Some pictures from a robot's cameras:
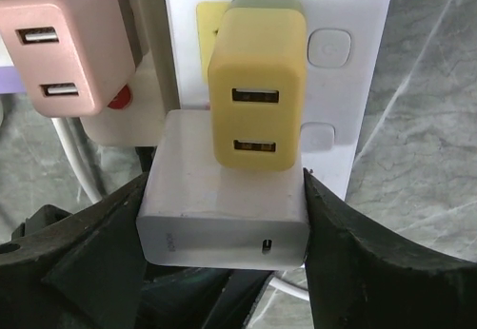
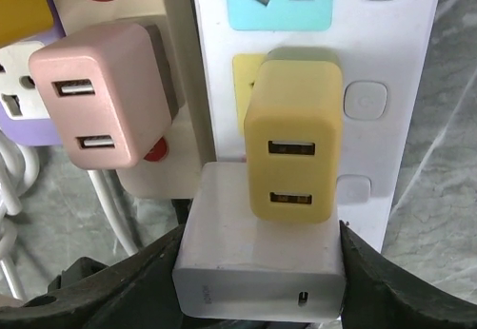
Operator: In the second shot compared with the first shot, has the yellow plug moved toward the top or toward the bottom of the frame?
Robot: Toward the bottom.
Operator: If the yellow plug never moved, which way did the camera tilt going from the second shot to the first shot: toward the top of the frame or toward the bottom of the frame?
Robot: Toward the bottom of the frame.
